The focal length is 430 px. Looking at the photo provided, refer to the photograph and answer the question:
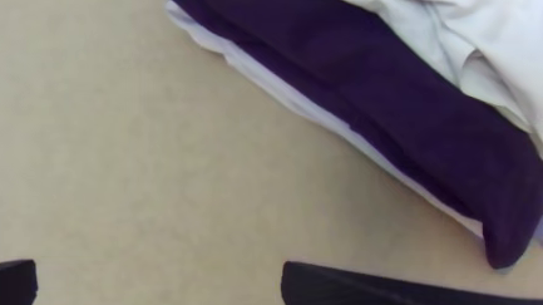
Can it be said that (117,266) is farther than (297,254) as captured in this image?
No

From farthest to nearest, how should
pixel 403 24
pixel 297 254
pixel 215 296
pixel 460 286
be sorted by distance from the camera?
1. pixel 460 286
2. pixel 297 254
3. pixel 215 296
4. pixel 403 24

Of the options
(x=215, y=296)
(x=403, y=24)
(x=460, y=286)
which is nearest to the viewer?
(x=403, y=24)

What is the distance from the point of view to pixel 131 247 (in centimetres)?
24.0

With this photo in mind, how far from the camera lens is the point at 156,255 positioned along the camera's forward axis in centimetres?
24.3

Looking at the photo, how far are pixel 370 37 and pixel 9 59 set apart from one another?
238mm

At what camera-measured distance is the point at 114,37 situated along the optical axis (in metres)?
0.28

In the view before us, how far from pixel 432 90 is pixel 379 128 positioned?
41 millimetres

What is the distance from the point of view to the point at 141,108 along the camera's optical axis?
271 millimetres

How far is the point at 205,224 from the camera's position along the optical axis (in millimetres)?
258

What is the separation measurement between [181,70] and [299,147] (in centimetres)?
9.6

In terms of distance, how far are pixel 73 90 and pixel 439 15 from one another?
231mm

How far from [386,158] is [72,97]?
20.9 cm

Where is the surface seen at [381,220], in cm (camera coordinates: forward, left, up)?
(29.4, -7.9, -4.6)

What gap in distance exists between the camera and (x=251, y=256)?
0.26 m

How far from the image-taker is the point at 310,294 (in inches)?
3.96

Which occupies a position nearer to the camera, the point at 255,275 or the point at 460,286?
the point at 255,275

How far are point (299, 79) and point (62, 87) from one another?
0.15 m

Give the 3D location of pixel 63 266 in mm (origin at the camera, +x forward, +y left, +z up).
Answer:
(224, 119, -68)

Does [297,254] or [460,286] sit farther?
[460,286]

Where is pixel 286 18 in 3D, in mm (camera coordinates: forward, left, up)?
(231, -10, 73)

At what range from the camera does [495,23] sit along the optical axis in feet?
0.71

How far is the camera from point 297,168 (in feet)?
0.94
